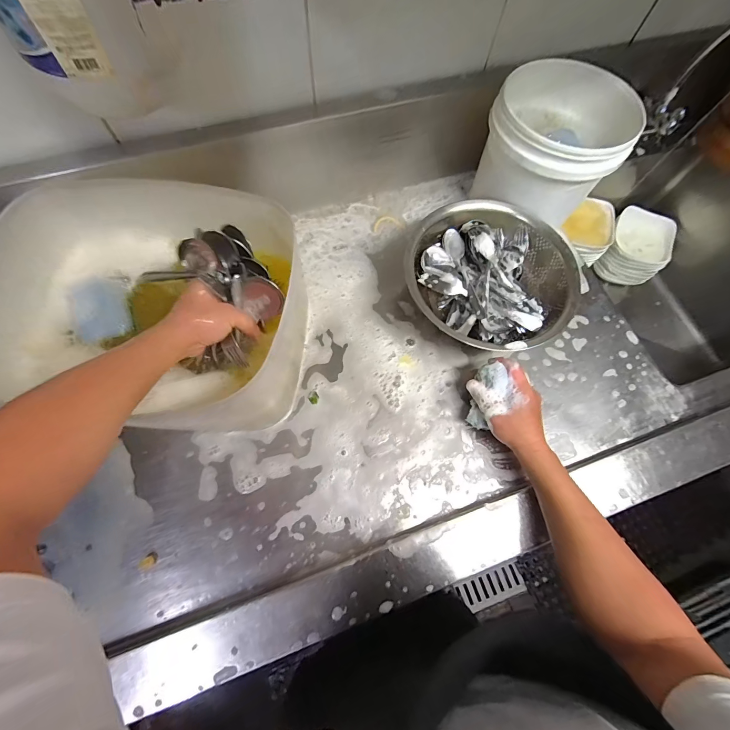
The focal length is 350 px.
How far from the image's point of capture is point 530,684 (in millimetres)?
288

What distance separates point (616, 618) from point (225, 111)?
80.0cm

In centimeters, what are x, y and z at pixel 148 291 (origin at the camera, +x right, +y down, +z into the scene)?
(-31.8, -10.8, 51.7)

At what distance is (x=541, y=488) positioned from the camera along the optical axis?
1.509ft

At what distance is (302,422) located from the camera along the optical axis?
549 millimetres

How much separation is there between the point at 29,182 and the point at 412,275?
2.075 ft

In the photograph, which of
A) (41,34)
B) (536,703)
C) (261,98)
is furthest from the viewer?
(261,98)

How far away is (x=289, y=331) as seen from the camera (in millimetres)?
464

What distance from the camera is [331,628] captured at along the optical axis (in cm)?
43.8

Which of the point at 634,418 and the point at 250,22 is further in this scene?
the point at 634,418

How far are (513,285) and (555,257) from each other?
0.281ft

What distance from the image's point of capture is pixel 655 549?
1.147m

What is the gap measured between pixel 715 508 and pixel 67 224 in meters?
2.045

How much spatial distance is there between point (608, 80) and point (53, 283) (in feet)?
2.919

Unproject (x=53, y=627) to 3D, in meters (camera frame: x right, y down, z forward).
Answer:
(-0.147, 0.124, 0.166)

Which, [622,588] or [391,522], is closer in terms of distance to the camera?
[622,588]

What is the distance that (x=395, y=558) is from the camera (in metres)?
0.466

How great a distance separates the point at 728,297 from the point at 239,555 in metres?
1.405

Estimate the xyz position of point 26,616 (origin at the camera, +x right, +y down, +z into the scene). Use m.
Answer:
(-0.159, 0.118, 0.165)

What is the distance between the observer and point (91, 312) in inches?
19.30

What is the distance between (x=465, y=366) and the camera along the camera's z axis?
1.943 ft

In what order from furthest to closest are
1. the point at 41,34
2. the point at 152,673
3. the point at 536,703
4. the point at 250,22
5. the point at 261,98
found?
1. the point at 261,98
2. the point at 250,22
3. the point at 152,673
4. the point at 41,34
5. the point at 536,703
